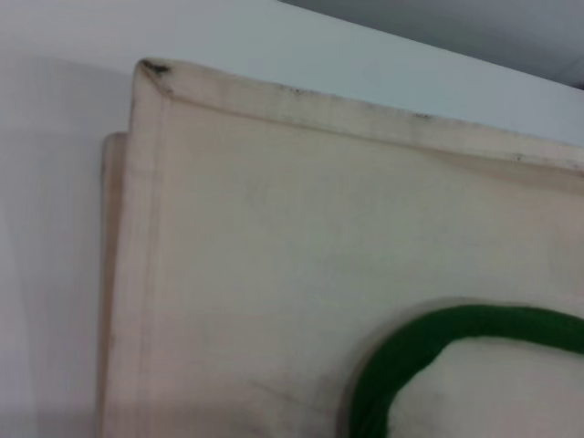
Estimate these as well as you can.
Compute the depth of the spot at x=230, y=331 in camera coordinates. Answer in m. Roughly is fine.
I'd estimate 0.26 metres.
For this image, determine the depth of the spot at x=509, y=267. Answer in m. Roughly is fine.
Around 0.35 metres.
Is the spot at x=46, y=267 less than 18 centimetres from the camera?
no
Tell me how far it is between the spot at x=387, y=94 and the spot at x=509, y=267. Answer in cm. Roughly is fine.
The distance is about 14 centimetres.
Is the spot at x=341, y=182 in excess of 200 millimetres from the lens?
yes
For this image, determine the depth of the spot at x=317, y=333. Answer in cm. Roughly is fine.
Looks like 28 centimetres.
